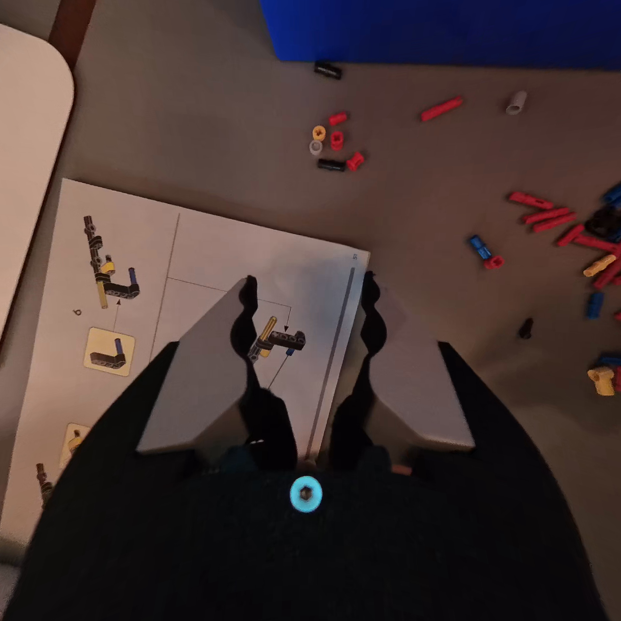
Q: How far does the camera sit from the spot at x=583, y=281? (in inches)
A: The spot at x=583, y=281 appears at a camera distance of 6.3 in.
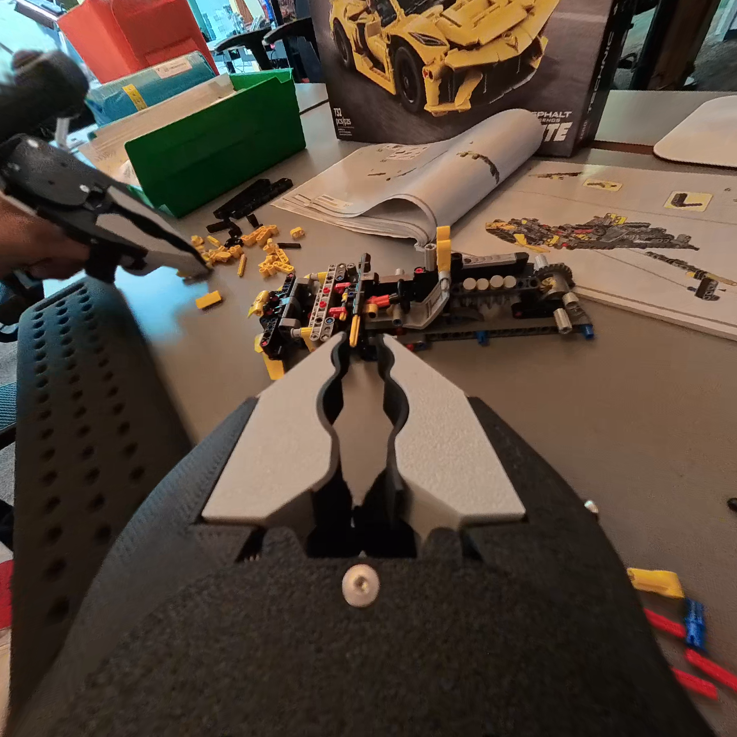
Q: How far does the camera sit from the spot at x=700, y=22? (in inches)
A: The spot at x=700, y=22 appears at a camera distance of 59.2 in.
